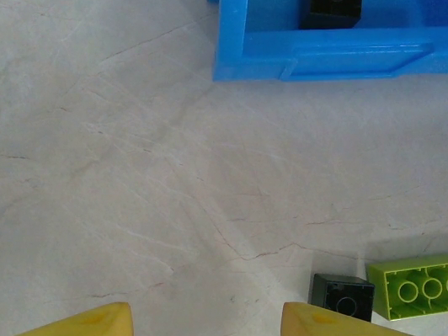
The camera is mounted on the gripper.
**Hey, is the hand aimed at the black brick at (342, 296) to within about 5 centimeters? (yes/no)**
no

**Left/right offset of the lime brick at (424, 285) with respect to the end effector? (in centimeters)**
right 13.7 centimeters

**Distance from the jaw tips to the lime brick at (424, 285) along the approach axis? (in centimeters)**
9.1 centimeters

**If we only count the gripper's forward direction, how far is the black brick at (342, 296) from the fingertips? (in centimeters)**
8.6 centimeters

